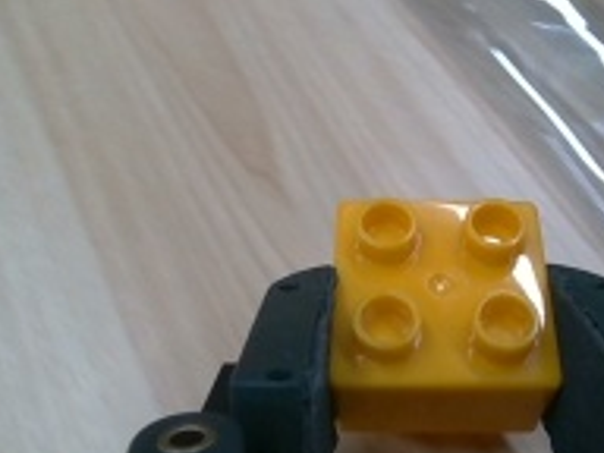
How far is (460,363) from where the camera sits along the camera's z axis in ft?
0.258

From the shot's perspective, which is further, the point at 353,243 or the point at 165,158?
the point at 165,158

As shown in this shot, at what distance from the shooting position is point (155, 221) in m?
0.145

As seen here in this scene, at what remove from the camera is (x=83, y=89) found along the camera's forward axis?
0.171 metres

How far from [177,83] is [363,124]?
0.046 m

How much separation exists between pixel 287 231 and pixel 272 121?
1.24 inches

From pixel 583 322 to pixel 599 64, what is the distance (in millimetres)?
112

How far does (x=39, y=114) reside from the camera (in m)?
0.166

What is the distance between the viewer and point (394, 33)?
176 millimetres

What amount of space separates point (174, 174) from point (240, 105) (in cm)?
2.4

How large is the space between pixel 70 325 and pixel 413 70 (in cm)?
9.7

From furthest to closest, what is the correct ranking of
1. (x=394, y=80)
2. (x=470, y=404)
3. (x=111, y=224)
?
(x=394, y=80) > (x=111, y=224) > (x=470, y=404)

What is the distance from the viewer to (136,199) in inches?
5.87

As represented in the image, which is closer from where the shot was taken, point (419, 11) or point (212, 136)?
point (212, 136)

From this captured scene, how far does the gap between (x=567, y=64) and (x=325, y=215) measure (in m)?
0.075

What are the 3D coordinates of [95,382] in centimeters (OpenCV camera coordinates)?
(-3.6, 2.8, 12.5)

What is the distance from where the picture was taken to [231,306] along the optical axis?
0.132m

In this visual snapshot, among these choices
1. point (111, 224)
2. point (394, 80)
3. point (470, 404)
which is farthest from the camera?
point (394, 80)

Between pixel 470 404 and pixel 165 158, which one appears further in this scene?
pixel 165 158

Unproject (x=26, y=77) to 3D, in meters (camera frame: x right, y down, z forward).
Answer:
(-0.065, -0.035, 0.174)

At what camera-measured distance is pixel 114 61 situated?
0.176m

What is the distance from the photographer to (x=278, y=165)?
0.153 metres

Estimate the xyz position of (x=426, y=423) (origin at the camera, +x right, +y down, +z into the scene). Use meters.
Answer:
(0.016, 0.025, 0.083)
